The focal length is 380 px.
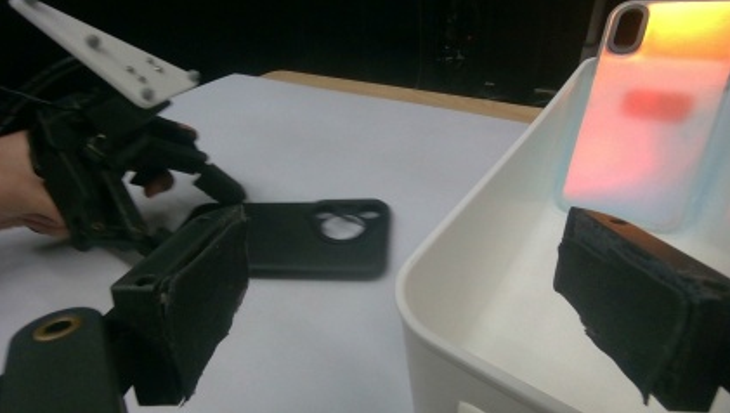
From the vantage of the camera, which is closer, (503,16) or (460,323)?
(460,323)

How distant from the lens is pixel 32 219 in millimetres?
253

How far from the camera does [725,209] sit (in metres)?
0.24

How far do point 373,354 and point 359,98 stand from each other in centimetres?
39.1

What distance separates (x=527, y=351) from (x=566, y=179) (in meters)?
0.14

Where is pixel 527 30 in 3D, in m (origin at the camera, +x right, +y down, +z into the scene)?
(0.691, -0.747, 1.591)

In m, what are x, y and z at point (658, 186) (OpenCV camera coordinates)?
(0.196, -0.013, 0.250)

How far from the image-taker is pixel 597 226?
0.08 m

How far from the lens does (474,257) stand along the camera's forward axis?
16.7 centimetres

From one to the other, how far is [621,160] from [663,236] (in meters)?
0.06

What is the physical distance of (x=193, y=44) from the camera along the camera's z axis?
3.922ft

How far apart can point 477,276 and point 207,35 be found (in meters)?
1.34

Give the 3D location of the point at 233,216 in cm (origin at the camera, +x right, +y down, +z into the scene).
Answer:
(-3.1, 0.2, 8.7)

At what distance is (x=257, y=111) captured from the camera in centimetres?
50.8

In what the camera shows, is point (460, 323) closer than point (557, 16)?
Yes

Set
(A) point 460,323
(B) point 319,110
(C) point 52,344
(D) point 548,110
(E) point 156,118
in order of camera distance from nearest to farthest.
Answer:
(C) point 52,344 → (A) point 460,323 → (D) point 548,110 → (E) point 156,118 → (B) point 319,110

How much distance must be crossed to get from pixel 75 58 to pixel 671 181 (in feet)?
1.24

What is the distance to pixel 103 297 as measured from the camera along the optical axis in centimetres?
25.0

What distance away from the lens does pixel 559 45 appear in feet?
5.03

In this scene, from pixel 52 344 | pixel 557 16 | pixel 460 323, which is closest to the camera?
pixel 52 344

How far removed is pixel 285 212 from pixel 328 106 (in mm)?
243

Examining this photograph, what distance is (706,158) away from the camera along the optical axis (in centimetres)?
23.9

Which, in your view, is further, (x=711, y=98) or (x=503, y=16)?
(x=503, y=16)
